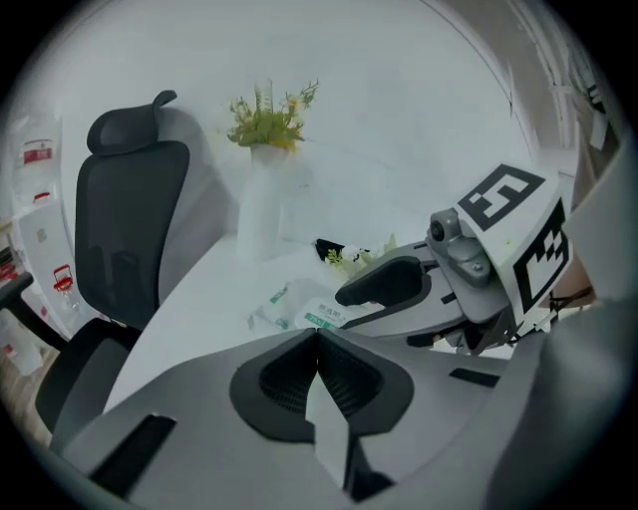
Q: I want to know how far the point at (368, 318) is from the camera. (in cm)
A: Estimated at 10.8 cm.
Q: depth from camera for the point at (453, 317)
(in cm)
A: Looks like 6.9 cm.
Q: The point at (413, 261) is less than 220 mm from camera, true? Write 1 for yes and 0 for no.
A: 1
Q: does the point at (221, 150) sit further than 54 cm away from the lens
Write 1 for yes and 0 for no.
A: 0
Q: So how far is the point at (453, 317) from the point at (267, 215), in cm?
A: It's about 30.8 cm.
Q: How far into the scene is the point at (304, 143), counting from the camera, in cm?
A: It's 35.7 cm away.
